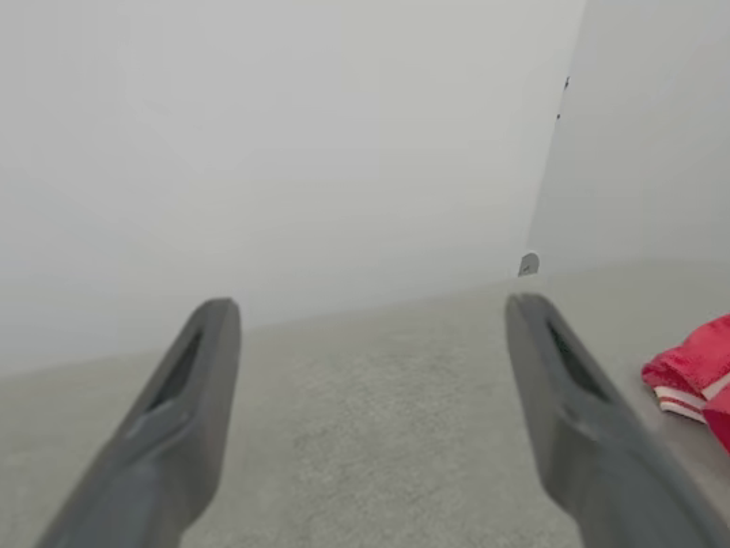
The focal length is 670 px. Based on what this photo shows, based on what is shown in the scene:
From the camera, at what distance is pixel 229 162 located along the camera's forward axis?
530mm

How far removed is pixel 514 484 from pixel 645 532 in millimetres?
236

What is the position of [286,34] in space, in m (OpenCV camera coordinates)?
(-0.061, -0.186, 0.513)

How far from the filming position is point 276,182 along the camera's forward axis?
56.3 centimetres

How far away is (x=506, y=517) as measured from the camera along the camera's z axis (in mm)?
273

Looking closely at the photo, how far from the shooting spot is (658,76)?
0.874 m

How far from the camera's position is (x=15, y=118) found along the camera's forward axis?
43.3cm

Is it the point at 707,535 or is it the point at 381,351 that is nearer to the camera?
the point at 707,535

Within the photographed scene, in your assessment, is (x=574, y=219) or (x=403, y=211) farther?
(x=574, y=219)

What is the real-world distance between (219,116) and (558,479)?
1.545ft

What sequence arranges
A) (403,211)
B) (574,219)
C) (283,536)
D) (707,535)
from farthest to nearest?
(574,219) → (403,211) → (283,536) → (707,535)

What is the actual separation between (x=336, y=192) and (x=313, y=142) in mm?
56

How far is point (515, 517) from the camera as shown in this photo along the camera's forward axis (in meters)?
0.273

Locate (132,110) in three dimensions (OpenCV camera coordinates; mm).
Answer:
(-165, -116, 472)

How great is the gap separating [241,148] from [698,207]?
2.808 feet

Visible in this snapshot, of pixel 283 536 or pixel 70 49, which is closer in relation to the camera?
pixel 283 536

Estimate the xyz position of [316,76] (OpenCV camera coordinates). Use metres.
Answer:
(-0.040, -0.162, 0.543)

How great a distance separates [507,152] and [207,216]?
1.110ft

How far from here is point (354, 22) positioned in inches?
21.30

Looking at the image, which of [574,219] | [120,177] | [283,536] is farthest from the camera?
[574,219]

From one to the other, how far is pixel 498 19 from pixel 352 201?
224 millimetres

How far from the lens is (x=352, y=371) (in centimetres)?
36.5

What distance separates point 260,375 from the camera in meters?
0.356
